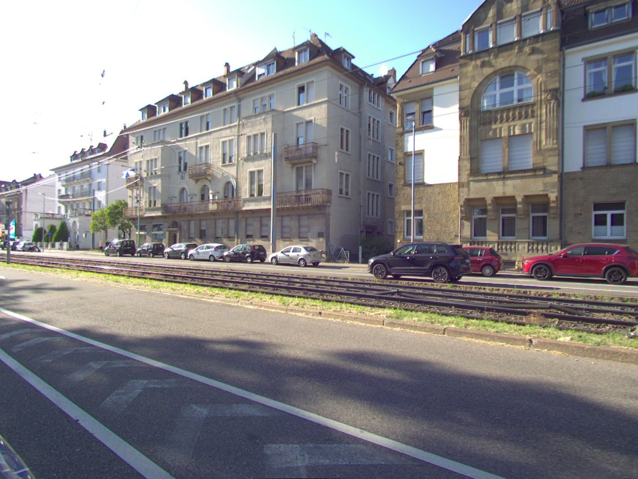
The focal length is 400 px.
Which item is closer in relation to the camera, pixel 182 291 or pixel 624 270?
pixel 182 291

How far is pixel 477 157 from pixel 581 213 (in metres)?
6.07

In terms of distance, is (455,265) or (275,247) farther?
(275,247)

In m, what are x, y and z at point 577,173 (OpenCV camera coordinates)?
(13.68, -3.38, 21.63)

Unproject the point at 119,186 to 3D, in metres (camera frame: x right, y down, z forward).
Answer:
(-35.76, -9.17, 69.82)

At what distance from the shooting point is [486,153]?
77.8 ft

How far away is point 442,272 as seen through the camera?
1562cm

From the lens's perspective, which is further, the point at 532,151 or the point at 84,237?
the point at 84,237

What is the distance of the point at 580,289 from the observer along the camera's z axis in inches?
553

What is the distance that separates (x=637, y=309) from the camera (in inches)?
395

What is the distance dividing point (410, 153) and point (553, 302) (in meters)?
17.7

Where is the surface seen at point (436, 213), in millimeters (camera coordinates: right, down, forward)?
(7644, -1649, 26165)

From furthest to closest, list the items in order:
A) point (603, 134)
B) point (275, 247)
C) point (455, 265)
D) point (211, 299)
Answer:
point (275, 247) → point (603, 134) → point (455, 265) → point (211, 299)

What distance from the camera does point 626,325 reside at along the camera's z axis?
785cm

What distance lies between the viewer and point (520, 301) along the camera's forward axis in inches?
410

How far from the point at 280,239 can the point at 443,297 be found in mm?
24030

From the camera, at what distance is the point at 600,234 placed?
69.8 ft

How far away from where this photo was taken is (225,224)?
38933 millimetres

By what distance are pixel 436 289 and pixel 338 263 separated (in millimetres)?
17715

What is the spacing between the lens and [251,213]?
36.4 metres

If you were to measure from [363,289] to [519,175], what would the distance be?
14.1 m

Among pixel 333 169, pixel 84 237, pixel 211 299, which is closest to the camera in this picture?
pixel 211 299

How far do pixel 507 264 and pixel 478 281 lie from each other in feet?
27.4
